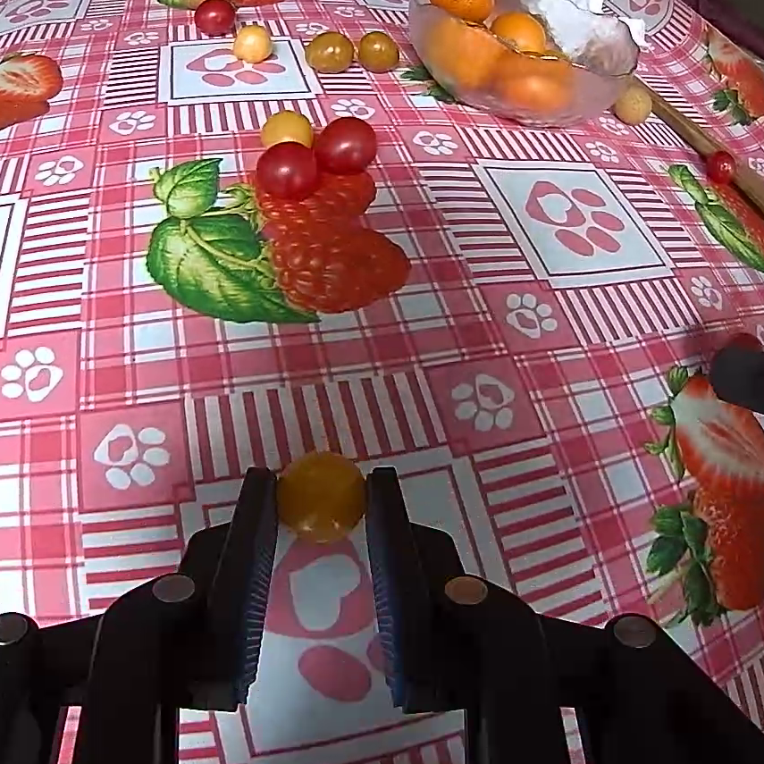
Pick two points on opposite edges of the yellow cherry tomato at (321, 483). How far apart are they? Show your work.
Real size: about 2.1 cm
Edge pixels: (321, 451), (321, 543)
Size in pixels = 543 - 451 = 92 px
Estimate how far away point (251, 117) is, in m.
0.221
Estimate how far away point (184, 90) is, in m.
0.231
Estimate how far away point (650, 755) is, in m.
0.042
